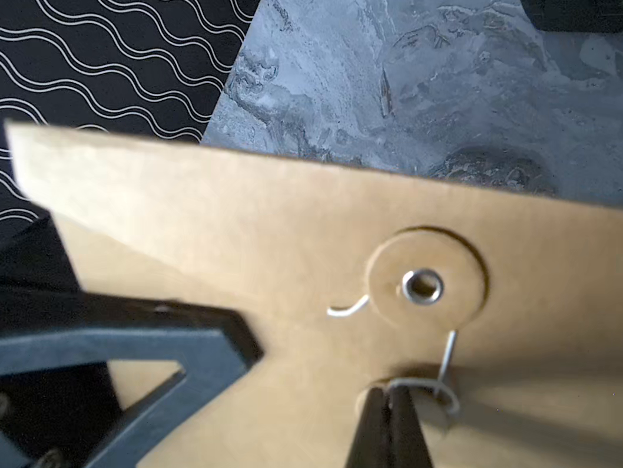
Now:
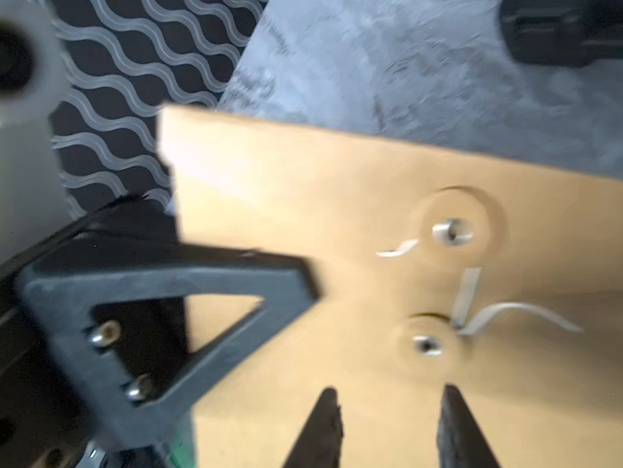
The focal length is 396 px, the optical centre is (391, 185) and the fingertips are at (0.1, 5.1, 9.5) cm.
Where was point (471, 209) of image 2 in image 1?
[446, 256]
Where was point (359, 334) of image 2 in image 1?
[316, 398]
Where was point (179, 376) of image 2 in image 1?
[97, 450]
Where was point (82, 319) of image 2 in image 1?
out of view
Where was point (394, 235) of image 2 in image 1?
[345, 287]
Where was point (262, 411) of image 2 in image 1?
out of view
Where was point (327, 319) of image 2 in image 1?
[274, 380]
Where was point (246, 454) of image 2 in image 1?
out of view
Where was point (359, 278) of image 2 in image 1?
[307, 335]
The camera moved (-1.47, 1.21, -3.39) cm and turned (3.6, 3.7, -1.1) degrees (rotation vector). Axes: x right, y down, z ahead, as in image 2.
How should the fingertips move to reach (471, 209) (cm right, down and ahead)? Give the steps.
Match in image 1: (446, 256)
Lens distortion: small
Corrected for the turn = (446, 256) rotated by (-3.6, -3.7, 1.1) degrees = (419, 282)
Parallax in y = 282 - 209 = 73 px
Pixels from centre = 282 - 185 = 97 px
Depth = (focal length · move down - pixels from centre · move ahead) / parallax = (396 · 1.21 - 97 · (-3.39)) / 73 = (479.16 - (-328.83)) / 73 = 807.99 / 73 = 11.1 cm
Right of the camera = (x - centre x) · depth / focal length = (471 - 391) · 11.1 / 396 = 2.2 cm
Down from the camera = (y - centre y) · depth / focal length = (209 - 185) · 11.1 / 396 = 0.7 cm
From the fingertips = (right, down, depth) - fingertips = (2.2, 0.7, 11.1) - (0.1, 5.1, 9.5) = (2.1, -4.4, 1.6) cm
Would the fingertips close on that exact spot? no
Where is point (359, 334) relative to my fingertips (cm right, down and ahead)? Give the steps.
Match in image 1: (316, 398)
Lens distortion: small
Corrected for the turn = (316, 398) rotated by (-3.6, -3.7, 1.1) degrees = (281, 433)
Parallax in y = 433 - 334 = 99 px
Pixels from centre = 433 - 185 = 248 px
Depth = (focal length · move down - pixels from centre · move ahead) / parallax = (396 · 1.21 - 248 · (-3.39)) / 99 = (479.16 - (-840.72)) / 99 = 1319.88 / 99 = 13.3 cm
Right of the camera ≈ -1.1 cm
Down from the camera ≈ 4.7 cm
From the fingertips = (right, down, depth) - fingertips = (-1.1, 4.7, 13.3) - (0.1, 5.1, 9.5) = (-1.2, -0.4, 3.8) cm
Would the fingertips close on that exact spot? no
